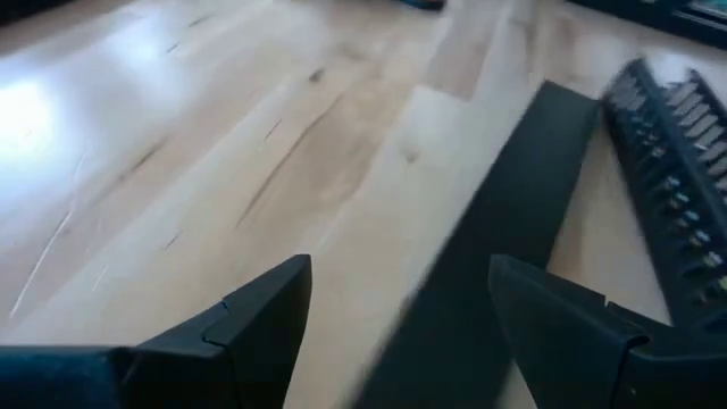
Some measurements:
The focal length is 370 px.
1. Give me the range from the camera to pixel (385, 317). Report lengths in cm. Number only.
16.6
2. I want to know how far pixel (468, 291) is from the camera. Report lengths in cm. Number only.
18.2
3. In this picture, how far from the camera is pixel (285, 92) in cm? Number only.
26.0
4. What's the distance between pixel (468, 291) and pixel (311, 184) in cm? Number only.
10.2
